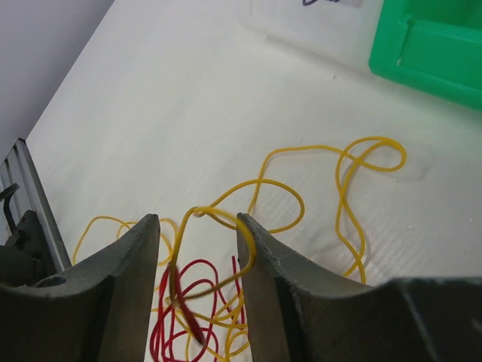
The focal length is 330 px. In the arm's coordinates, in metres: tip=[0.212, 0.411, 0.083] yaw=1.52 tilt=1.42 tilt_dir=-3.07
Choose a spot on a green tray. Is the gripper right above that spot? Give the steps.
Green tray: pixel (446, 49)
Where the gripper would land: (268, 253)
Gap right in the picture ≈ 0.111 m
Gap up in the picture ≈ 0.056 m
Picture right, in the arm's axes = (cos(yaw), sin(yaw)) = (cos(1.52), sin(1.52)) = (0.051, 0.999)
Picture up, in the arm's axes = (-sin(yaw), cos(yaw)) = (-0.999, 0.051)
Move = gap right × picture right + gap up × picture up = 0.111 × (0.051, 0.999) + 0.056 × (-0.999, 0.051) = (-0.050, 0.114) m
Target = tip + move = (0.212, 0.411) + (-0.050, 0.114) = (0.162, 0.525) m
Distance to move = √((-0.050)² + 0.114²) = 0.124 m
Lined up (within 0.02 m)? 0.124 ≥ 0.02, so no
